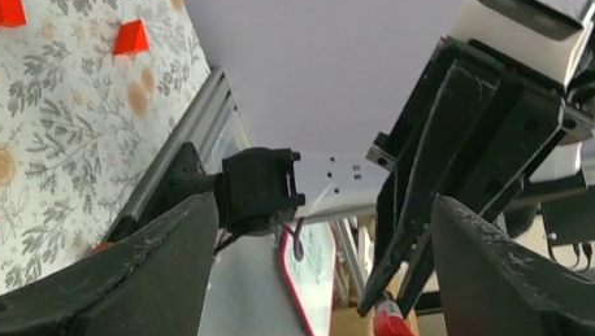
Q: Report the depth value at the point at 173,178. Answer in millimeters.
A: About 638 mm.
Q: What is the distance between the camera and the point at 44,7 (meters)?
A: About 0.492 m.
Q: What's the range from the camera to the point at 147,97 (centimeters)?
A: About 64.3 cm.
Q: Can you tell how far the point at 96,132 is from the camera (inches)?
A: About 21.1 in.
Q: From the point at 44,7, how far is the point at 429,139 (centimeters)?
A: About 39.2 cm.
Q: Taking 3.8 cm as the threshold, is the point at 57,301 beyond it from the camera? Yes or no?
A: Yes.
